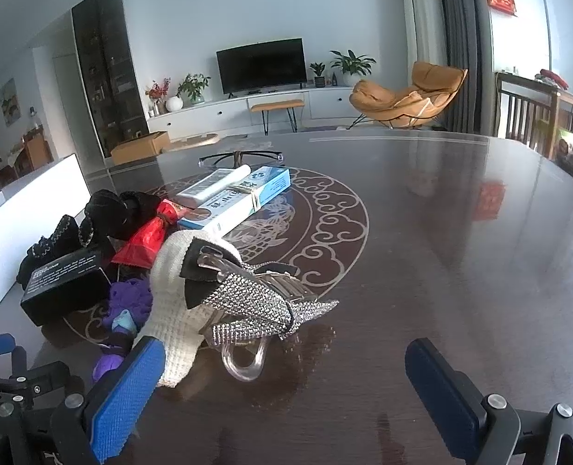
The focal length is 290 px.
<question>Which one's nearer, the spot at (244,249) or the spot at (208,21)?
(A) the spot at (244,249)
(B) the spot at (208,21)</question>
<answer>A</answer>
<question>Which one's nearer, the spot at (405,62) or the spot at (278,209)?
(A) the spot at (405,62)
(B) the spot at (278,209)</question>
<answer>B</answer>
<question>If I'm looking through this camera, how far away is the spot at (253,95)?
(A) 9 feet
(B) 40 feet
(C) 19 feet
(D) 84 feet</question>
<answer>A</answer>
